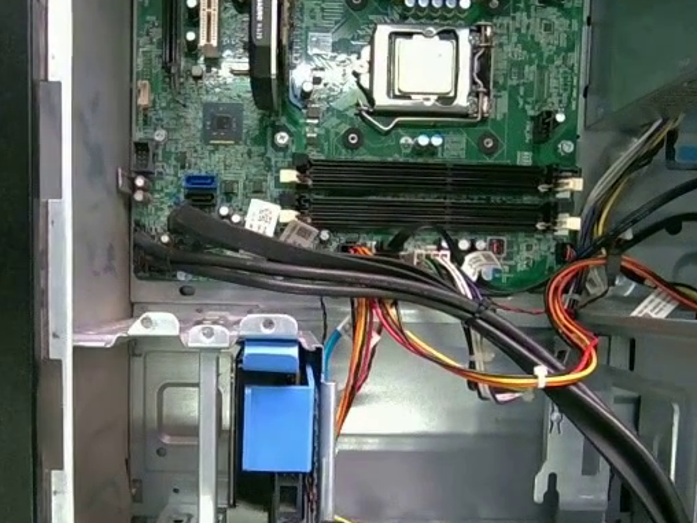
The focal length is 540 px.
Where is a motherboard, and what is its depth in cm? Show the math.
Pixel: (327, 120)
Opposite edges: (135, 125), (577, 140)
Span in pixels = sqrt((577 - 135)^2 + (140 - 125)^2) = 442 px
True span: about 24.3 cm
Depth = focal length * true span / span in pixels = 540 * 24.3 / 442 = 29.7 cm
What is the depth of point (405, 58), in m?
0.289
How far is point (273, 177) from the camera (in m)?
0.295
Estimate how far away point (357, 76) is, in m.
0.293
